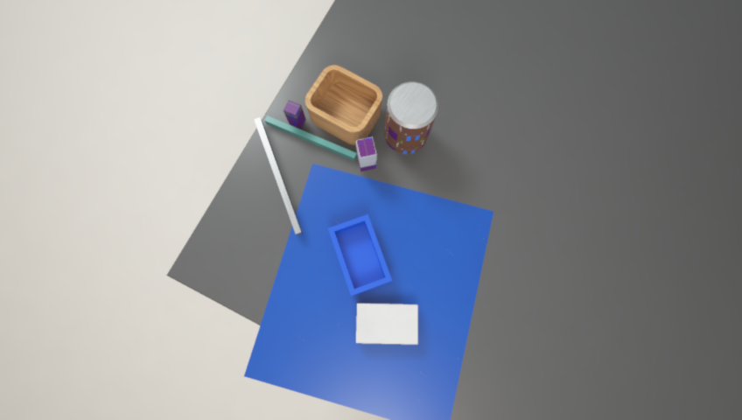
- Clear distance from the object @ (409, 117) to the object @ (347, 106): 0.018 m
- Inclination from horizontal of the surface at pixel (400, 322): 0 deg
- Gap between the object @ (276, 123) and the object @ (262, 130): 0.005 m
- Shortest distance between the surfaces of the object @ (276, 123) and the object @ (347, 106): 0.015 m
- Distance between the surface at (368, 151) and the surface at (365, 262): 0.172 m
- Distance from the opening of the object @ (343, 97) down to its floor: 0.045 m
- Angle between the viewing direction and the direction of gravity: 12 deg
